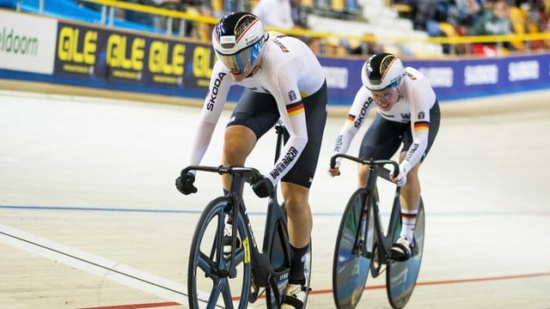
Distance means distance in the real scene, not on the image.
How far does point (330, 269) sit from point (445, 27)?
23319 millimetres

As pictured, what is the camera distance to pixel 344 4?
1249 inches

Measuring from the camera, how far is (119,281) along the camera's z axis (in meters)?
8.22

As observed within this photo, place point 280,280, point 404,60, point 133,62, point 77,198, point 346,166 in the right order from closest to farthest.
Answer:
point 280,280 < point 77,198 < point 346,166 < point 133,62 < point 404,60

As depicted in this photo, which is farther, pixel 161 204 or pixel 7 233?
pixel 161 204

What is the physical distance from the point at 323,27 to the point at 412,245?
20.6m

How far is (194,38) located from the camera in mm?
23187

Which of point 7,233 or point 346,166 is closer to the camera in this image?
point 7,233

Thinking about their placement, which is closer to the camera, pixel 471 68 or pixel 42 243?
pixel 42 243

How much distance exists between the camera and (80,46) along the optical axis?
801 inches

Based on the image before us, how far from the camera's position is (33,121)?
1659cm

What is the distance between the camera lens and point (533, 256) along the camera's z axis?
497 inches

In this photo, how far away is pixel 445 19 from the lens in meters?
33.8

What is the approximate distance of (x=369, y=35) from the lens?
29203 mm

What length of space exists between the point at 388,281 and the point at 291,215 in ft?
5.28

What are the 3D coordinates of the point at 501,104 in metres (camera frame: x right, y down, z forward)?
(3.89, -0.86, 30.33)

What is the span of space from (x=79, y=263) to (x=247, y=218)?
218cm

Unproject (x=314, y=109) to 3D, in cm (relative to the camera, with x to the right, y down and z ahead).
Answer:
(17, -20, 765)

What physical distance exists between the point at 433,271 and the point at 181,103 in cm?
1200

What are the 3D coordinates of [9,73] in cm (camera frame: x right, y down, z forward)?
(-287, -88, 1916)

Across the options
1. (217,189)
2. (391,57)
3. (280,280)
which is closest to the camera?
(280,280)

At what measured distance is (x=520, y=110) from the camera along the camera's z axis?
2930cm

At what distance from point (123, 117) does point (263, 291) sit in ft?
38.8
